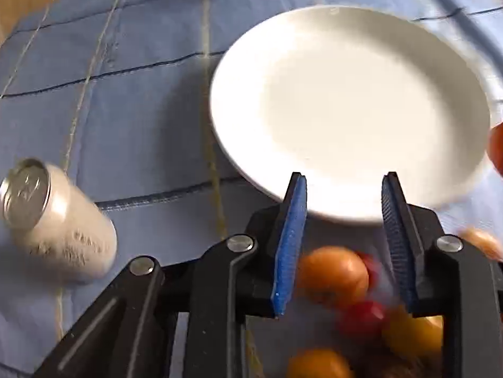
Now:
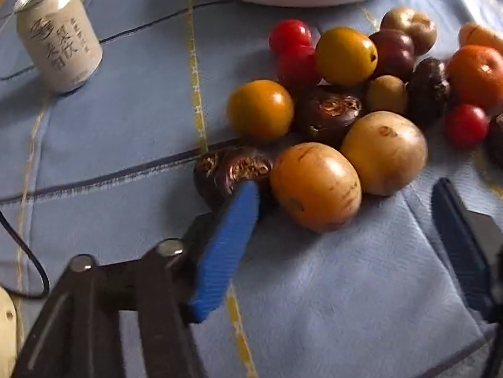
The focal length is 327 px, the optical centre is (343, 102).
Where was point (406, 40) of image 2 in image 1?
hidden
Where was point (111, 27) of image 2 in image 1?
[118, 182]
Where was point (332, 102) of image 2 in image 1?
[395, 372]
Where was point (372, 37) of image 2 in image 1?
hidden
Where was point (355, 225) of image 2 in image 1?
out of view
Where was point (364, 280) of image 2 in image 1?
out of view
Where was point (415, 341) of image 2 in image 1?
out of view
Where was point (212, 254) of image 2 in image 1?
on the gripper
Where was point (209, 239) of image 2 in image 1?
on the gripper
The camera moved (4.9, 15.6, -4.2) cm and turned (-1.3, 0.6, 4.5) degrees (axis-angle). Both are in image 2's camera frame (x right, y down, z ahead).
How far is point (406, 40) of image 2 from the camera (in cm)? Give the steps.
Same point in image 1: hidden, so can't triangulate
Depth ≈ 21.8 cm
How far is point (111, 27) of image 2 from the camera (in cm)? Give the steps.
Same point in image 1: (118, 182)
Lens distortion: too large to triangulate
Depth ≈ 26.9 cm
